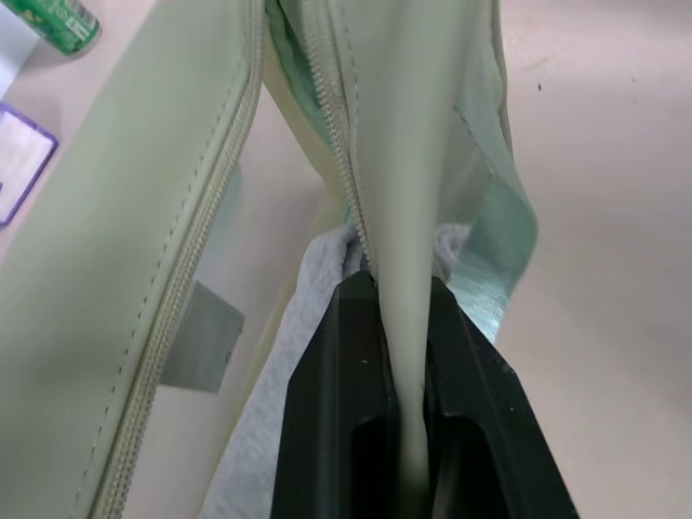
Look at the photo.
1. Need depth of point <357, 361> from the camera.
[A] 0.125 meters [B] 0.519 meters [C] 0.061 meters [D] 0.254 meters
C
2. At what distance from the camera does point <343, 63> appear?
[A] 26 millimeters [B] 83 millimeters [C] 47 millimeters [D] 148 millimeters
B
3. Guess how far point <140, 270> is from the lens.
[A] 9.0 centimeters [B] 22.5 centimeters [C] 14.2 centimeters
A
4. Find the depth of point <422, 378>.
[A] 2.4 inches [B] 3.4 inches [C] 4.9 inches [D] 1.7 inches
A
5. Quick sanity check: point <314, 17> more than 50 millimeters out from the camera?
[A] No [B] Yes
B
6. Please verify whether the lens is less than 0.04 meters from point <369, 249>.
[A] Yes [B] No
B
